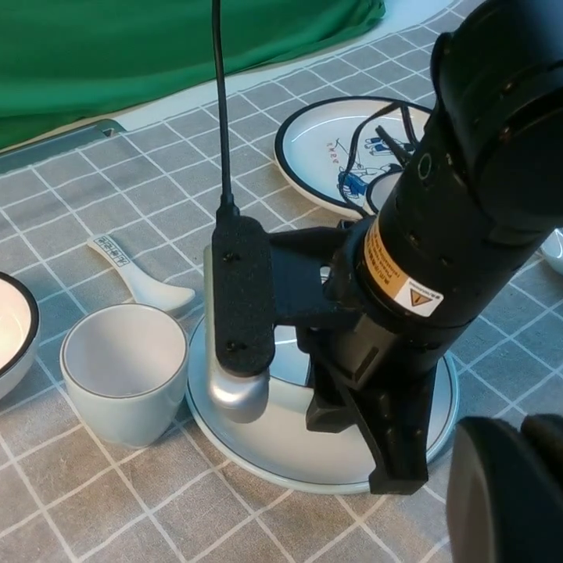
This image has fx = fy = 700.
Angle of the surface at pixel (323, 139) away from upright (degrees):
80°
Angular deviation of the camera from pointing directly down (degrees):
46°
